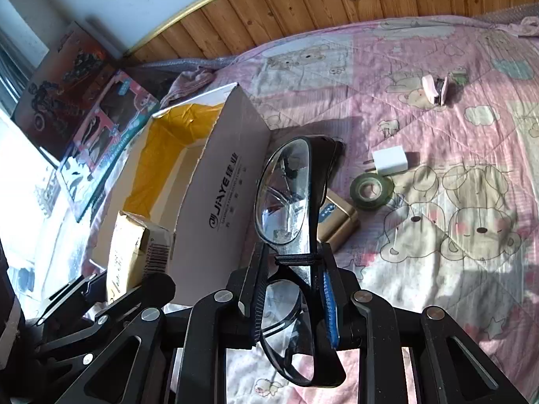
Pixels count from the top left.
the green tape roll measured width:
54 millimeters.
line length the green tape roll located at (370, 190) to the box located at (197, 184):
211 millimeters.
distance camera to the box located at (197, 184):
260 millimeters.
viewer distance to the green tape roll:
300 millimeters.
